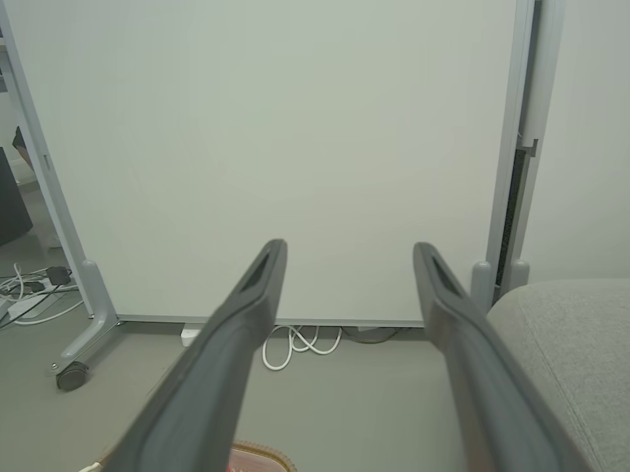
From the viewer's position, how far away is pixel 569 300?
0.35 meters

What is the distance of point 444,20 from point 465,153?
9.08 inches

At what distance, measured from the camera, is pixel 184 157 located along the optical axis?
0.69 metres

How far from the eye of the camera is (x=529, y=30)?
487 millimetres

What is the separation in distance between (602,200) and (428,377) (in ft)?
1.71

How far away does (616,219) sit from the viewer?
1.885 feet

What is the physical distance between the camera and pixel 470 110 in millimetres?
552

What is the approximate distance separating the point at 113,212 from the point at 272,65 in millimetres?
501

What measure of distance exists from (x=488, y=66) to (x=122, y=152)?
2.436ft

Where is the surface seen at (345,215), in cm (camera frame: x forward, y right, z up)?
(67.8, 6.5, 4.4)

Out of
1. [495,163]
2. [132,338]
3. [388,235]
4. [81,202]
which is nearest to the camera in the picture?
[495,163]

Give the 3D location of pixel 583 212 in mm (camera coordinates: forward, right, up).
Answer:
(584, 545, 48)

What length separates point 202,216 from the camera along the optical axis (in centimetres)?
74.3

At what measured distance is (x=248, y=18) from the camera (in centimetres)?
56.6

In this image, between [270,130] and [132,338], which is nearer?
[270,130]

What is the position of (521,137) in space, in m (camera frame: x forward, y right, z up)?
(0.563, 0.392, 0.188)

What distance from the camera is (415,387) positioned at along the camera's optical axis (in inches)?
26.58

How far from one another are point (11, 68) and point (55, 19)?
0.16m

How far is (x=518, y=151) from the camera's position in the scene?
0.57 metres

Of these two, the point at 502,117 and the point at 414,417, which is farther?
the point at 414,417

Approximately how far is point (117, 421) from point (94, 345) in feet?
1.02

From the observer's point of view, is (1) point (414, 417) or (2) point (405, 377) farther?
(2) point (405, 377)

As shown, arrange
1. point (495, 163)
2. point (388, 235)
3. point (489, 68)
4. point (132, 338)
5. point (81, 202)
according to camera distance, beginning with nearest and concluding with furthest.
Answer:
point (489, 68) → point (495, 163) → point (388, 235) → point (81, 202) → point (132, 338)
